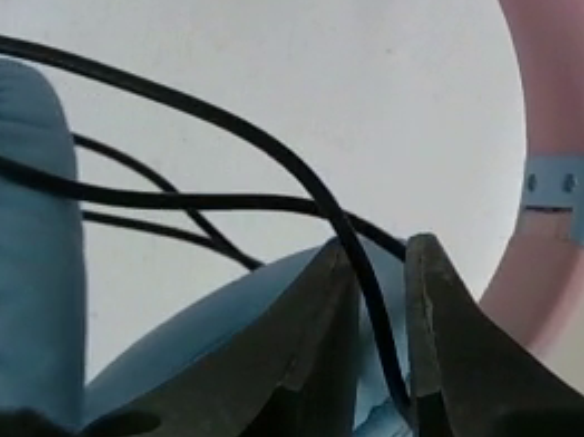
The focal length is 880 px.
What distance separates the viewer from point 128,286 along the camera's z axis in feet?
1.58

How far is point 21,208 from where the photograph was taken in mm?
138

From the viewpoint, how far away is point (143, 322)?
49.6 cm

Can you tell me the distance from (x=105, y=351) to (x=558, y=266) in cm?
33.6

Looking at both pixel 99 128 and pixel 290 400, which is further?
pixel 99 128

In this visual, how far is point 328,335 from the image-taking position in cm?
10.5

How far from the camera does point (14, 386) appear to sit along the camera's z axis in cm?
13.1

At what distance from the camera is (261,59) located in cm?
47.6

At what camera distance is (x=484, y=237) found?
2.095ft

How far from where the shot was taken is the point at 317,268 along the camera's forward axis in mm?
129

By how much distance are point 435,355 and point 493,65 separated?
51.5cm

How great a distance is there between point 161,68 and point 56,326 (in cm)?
32.4

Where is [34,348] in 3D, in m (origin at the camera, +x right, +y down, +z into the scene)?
(-0.036, 0.018, 0.133)

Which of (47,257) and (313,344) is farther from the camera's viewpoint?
(47,257)

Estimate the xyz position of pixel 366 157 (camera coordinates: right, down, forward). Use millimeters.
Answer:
(47, -38, 544)

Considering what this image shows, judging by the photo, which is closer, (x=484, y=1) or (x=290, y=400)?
(x=290, y=400)

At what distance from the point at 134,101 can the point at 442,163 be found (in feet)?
0.75

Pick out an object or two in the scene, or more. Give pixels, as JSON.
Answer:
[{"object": "thin black cable", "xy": [137, 85]}]
